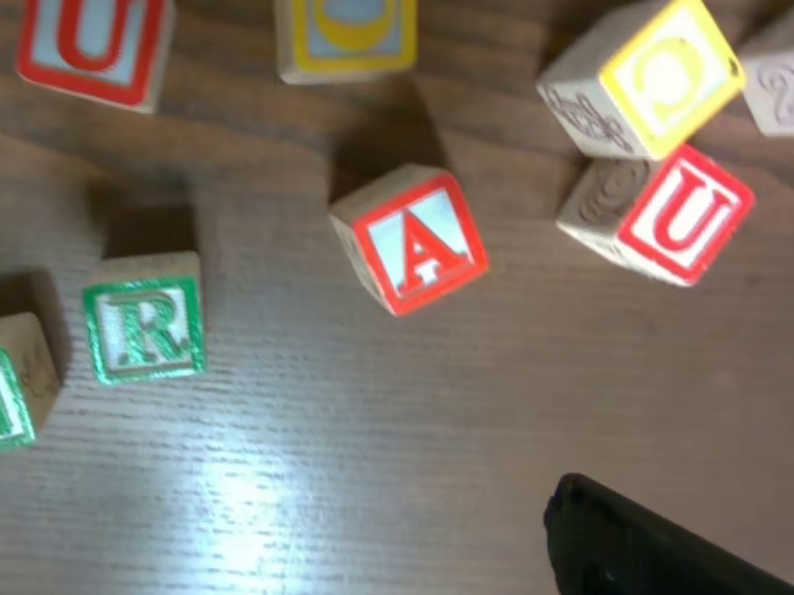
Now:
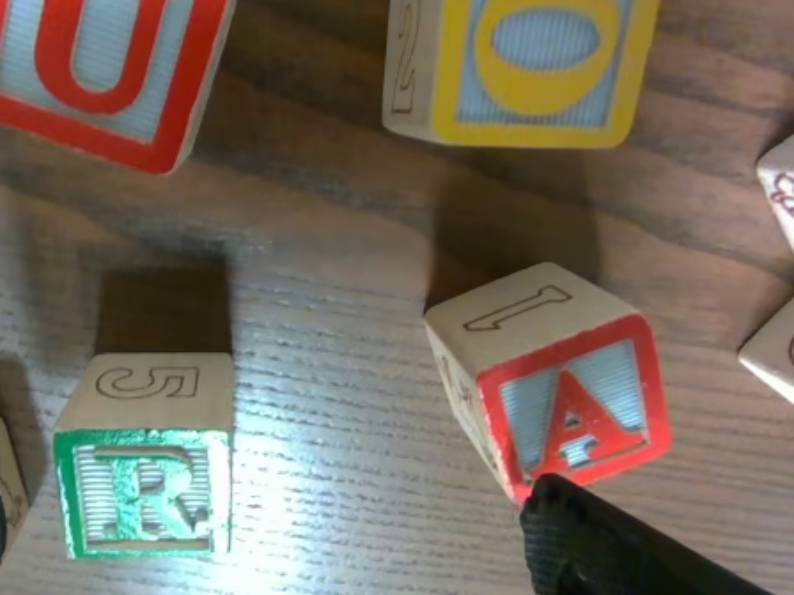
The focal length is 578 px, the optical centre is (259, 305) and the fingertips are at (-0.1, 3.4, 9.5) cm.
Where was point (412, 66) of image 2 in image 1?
[284, 32]
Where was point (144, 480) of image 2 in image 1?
[143, 320]
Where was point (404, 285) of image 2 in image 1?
[312, 191]
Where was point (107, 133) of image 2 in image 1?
[101, 83]
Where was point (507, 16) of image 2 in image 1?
out of view
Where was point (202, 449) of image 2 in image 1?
[180, 293]
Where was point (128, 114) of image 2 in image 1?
[112, 70]
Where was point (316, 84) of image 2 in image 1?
[233, 56]
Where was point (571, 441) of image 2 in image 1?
[422, 265]
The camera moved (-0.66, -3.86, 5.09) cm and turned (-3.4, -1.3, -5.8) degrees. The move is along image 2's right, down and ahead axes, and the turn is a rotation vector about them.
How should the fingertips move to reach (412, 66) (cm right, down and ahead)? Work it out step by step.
Match in image 1: (284, 32)
Lens distortion: small
Without the rotation = (284, 32) rotated by (3.4, 1.3, 5.8) degrees = (328, -7)
Disparity in x = 328 - 412 = -84 px
Pixels from centre = 328 - 259 = 69 px
Depth = (focal length * move right - pixels from centre * move ahead) / disparity = (578 * (-0.66) - 69 * 5.09) / (-84) = (-381.48 - 351.21) / (-84) = -732.69 / (-84) = 8.7 cm
Right of the camera = (x - centre x) * depth / focal length = (412 - 259) * 8.7 / 578 = 2.3 cm
Down from the camera = (y - centre y) * depth / focal length = (66 - 305) * 8.7 / 578 = -3.6 cm
Offset = (right, down, depth) - fingertips = (2.3, -3.6, 8.7) - (-0.1, 3.4, 9.5) = (2.4, -7.0, -0.8) cm
Between the fingers? no
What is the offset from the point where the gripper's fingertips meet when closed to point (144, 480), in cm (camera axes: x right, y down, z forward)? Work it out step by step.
Match in image 1: (143, 320)
Lens distortion: small
Without the rotation = (143, 320) rotated by (3.4, 1.3, 5.8) degrees = (157, 275)
Disparity in y = 275 - 480 = -205 px
Pixels from centre = 275 - 305 = -30 px
Depth = (focal length * move down - pixels from centre * move ahead) / disparity = (578 * (-3.86) - (-30) * 5.09) / (-205) = (-2231.08 - (-152.7)) / (-205) = -2078.38 / (-205) = 10.1 cm
Right of the camera = (x - centre x) * depth / focal length = (144 - 259) * 10.1 / 578 = -2.0 cm
Down from the camera = (y - centre y) * depth / focal length = (480 - 305) * 10.1 / 578 = 3.1 cm
Offset = (right, down, depth) - fingertips = (-2.0, 3.1, 10.1) - (-0.1, 3.4, 9.5) = (-1.9, -0.3, 0.6) cm
Between the fingers? maybe
